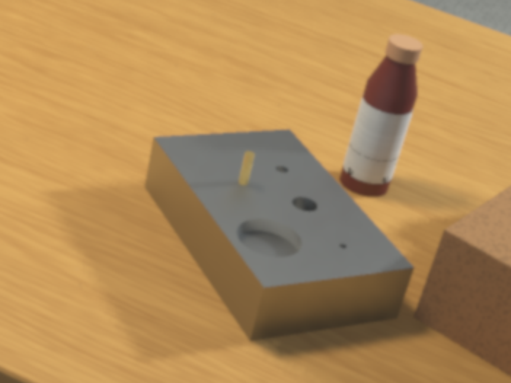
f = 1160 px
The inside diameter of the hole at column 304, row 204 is 2 centimetres.
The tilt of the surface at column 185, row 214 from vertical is 0°.
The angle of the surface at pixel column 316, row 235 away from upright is 90°.
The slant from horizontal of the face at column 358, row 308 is 90°.
